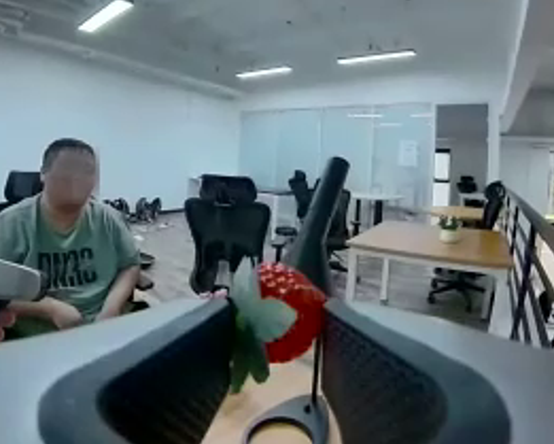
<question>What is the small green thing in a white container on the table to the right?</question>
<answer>It's a small potted plant.</answer>
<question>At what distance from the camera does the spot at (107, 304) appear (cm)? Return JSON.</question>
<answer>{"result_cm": 114}</answer>
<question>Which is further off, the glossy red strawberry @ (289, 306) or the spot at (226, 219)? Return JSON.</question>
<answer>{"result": "spot at (226, 219)"}</answer>
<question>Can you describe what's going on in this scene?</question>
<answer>A gripper is holding a red strawberry with green leaves in the foreground of a bright, open office. A person in a green T-shirt sits on the left, and behind are black office chairs, wooden-topped tables and a glass partition. Long ceiling lights hang overhead.</answer>
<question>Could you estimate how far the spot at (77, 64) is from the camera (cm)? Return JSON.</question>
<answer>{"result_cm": 427}</answer>
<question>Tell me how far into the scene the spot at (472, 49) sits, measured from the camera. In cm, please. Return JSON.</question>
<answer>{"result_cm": 407}</answer>
